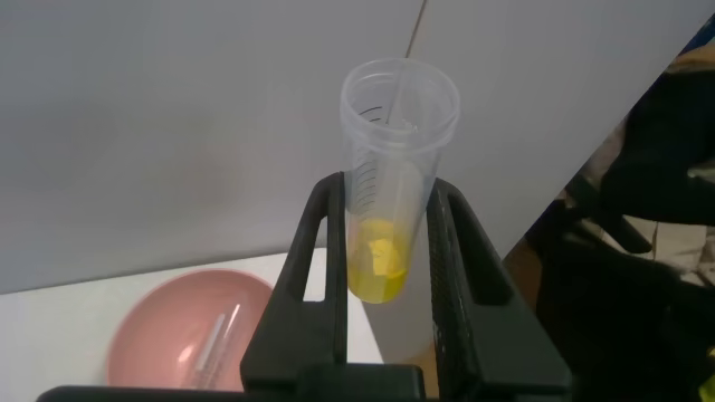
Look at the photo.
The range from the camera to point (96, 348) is 34.5 centimetres.
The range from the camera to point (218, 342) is 35.1 centimetres.
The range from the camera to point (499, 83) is 37.5 centimetres.
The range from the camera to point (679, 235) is 67.7 centimetres.
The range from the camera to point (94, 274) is 38.4 centimetres.
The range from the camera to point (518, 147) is 47.0 centimetres.
